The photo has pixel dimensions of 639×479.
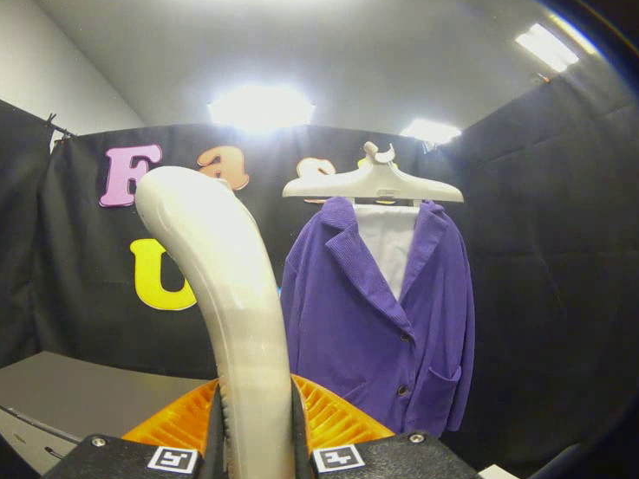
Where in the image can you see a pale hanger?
[373,183]

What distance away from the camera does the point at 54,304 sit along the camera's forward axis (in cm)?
57.5

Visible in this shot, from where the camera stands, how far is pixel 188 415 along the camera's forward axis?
0.080 meters

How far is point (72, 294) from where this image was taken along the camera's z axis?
23.18 inches

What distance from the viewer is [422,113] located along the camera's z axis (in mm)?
2522

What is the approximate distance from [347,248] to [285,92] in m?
2.427

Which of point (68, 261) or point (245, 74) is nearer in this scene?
point (68, 261)

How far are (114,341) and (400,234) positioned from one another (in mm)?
810

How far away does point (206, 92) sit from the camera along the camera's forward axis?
84.80 inches

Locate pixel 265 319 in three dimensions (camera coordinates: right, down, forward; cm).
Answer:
(-2.1, 3.7, 10.8)

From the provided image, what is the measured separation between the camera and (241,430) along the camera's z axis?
83mm

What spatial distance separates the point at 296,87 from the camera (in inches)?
85.89

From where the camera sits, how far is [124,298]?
64.8 centimetres

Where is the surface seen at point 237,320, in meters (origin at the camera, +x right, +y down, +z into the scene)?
(-0.031, 0.037, 0.103)

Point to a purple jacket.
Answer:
(387, 323)

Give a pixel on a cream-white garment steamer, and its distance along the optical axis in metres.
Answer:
(231, 297), 0.105 metres

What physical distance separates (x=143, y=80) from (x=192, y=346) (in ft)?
8.374

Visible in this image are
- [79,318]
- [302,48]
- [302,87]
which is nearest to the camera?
[79,318]

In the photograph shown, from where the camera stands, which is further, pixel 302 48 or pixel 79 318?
pixel 302 48

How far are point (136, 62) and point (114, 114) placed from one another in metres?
0.795
